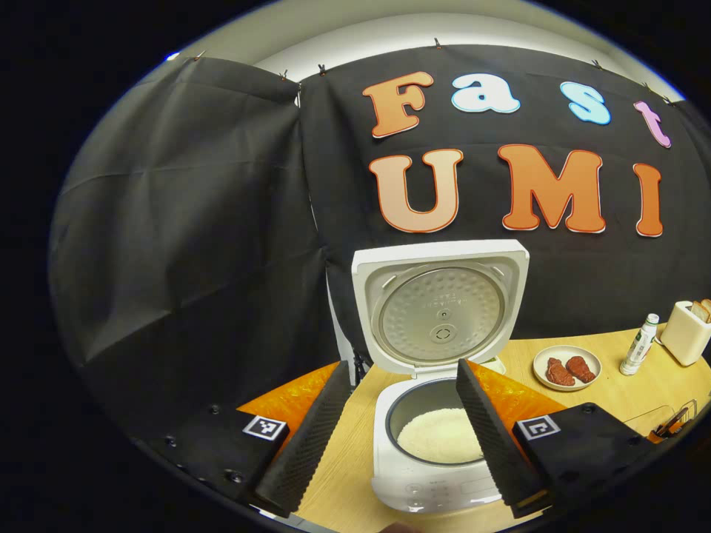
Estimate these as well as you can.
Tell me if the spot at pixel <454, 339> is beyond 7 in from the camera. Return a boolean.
True
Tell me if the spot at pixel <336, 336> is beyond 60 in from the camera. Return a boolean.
False
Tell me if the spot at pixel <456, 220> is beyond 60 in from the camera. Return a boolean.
False
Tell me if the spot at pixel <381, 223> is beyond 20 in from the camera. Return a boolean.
True
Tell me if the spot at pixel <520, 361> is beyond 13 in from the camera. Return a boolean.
True
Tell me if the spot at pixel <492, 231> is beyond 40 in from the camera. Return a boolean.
False
